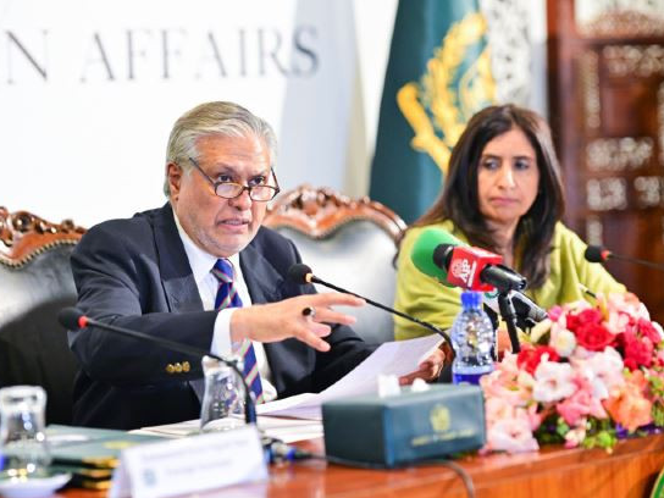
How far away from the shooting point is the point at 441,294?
6211mm

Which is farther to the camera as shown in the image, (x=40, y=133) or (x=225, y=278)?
(x=40, y=133)

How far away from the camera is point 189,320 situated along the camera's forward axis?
4327 mm

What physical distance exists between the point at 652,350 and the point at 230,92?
13.8ft

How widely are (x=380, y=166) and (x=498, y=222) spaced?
1962mm

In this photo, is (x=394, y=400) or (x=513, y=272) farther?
(x=513, y=272)

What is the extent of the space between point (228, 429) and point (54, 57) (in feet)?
11.4

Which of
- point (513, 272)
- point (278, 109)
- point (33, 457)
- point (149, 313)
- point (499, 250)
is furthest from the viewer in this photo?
point (278, 109)

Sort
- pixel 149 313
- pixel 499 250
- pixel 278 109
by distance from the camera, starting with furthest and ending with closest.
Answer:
pixel 278 109
pixel 499 250
pixel 149 313

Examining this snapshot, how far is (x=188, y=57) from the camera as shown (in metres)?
7.78

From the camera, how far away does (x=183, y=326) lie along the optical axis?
4337 millimetres

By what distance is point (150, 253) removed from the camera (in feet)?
16.6

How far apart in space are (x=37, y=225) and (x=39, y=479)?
2.35 meters

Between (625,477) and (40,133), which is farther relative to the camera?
(40,133)

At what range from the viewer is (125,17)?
24.5ft

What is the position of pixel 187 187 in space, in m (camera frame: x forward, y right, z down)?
(5.11, -0.31, -0.13)

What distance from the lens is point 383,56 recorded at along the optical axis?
901 cm

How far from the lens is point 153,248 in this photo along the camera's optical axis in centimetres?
509

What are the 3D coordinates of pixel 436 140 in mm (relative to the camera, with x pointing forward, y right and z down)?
(8515, 374, -387)

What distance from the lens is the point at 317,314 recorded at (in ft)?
12.8

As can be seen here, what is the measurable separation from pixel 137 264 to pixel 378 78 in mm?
4109

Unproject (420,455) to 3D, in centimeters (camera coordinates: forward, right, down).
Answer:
(343, 13, 30)

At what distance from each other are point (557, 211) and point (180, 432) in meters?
2.81
